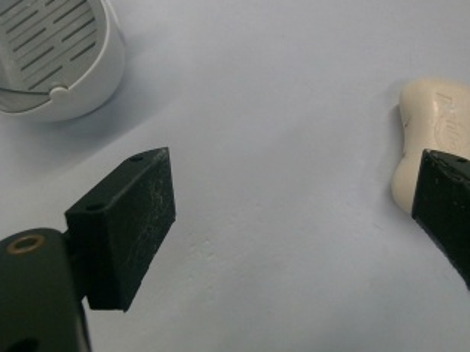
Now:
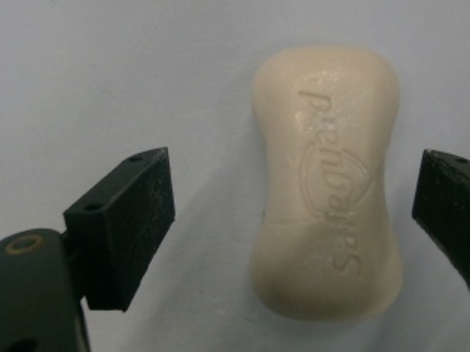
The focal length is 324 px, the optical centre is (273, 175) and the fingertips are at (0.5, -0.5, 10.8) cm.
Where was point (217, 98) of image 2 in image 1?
[370, 100]
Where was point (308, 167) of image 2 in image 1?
[439, 127]
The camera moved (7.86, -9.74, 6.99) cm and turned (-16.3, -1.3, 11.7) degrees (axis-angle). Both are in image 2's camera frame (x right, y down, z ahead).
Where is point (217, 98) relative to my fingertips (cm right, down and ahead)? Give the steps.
In image 1: (370, 100)
Lens distortion: small
With the camera's turn undone = (370, 100) rotated by (16.3, 1.3, -11.7) degrees = (361, -30)
Disparity in x = 361 - 217 = 144 px
Pixels from centre = 361 - 273 = 88 px
Depth = (focal length · move right - pixels from centre · move ahead) / disparity = (324 · 7.86 - 88 · 6.99) / 144 = (2546.64 - 615.12) / 144 = 1931.52 / 144 = 13.4 cm
Right of the camera = (x - centre x) · depth / focal length = (217 - 273) · 13.4 / 324 = -2.3 cm
Down from the camera = (y - centre y) · depth / focal length = (98 - 175) · 13.4 / 324 = -3.2 cm
Offset = (right, down, depth) - fingertips = (-2.3, -3.2, 13.4) - (0.5, -0.5, 10.8) = (-2.8, -2.7, 2.6) cm
If I closed now, would that point be between the fingertips? no
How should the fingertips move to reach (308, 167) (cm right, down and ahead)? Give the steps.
In image 1: (439, 127)
Lens distortion: small
With the camera's turn undone = (439, 127) rotated by (16.3, 1.3, -11.7) degrees = (442, -14)
Disparity in y = -14 - 167 = -181 px
Pixels from centre = -14 - 175 = -189 px
Depth = (focal length · move down - pixels from centre · move ahead) / disparity = (324 · (-9.74) - (-189) · 6.99) / (-181) = (-3155.76 - (-1321.11)) / (-181) = -1834.65 / (-181) = 10.1 cm
Right of the camera = (x - centre x) · depth / focal length = (308 - 273) · 10.1 / 324 = 1.1 cm
Down from the camera = (y - centre y) · depth / focal length = (167 - 175) · 10.1 / 324 = -0.2 cm
Offset = (right, down, depth) - fingertips = (1.1, -0.2, 10.1) - (0.5, -0.5, 10.8) = (0.6, 0.3, -0.7) cm
If I closed now, would that point be between the fingertips? yes
